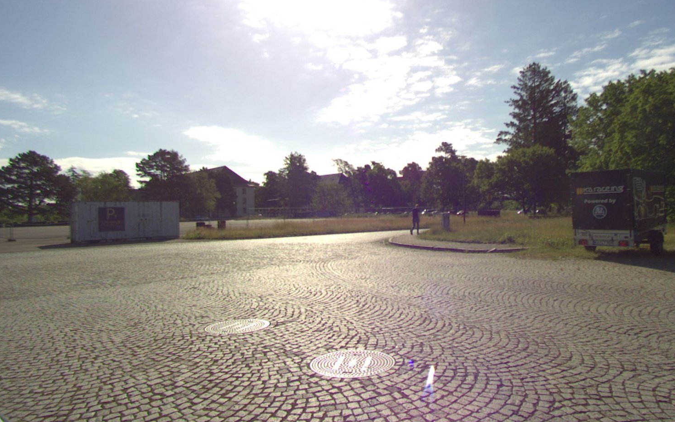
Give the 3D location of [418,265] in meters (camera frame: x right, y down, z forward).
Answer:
(1.98, 1.29, 10.86)

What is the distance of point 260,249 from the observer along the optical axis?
18263mm

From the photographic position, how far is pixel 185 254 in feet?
54.6

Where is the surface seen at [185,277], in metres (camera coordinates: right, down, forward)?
(-3.41, 1.46, 10.54)

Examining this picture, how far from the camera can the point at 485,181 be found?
238 ft

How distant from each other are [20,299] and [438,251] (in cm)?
1064

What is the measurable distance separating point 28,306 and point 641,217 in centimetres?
1339

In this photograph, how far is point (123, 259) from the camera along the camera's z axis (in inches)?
618

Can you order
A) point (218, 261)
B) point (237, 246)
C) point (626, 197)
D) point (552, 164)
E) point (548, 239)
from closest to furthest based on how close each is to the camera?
point (626, 197), point (218, 261), point (548, 239), point (237, 246), point (552, 164)

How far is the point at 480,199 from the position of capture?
78197mm

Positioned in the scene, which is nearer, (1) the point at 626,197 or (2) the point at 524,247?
(1) the point at 626,197

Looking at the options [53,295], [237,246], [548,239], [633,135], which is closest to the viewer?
[53,295]

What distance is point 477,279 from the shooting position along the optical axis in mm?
8533

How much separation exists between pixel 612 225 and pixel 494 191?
205 ft

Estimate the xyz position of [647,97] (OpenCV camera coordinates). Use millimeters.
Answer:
(19499, -6930, 27231)

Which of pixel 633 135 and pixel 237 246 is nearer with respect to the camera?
pixel 237 246

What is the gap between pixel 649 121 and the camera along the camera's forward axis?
98.1 ft

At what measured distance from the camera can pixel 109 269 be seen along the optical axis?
41.6 feet

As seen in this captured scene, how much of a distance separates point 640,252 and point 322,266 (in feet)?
28.3

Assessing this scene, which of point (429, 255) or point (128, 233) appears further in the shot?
point (128, 233)

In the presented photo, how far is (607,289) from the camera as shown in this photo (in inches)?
278

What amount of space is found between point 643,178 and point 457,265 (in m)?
6.06

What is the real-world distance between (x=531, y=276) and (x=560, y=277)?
20.8 inches
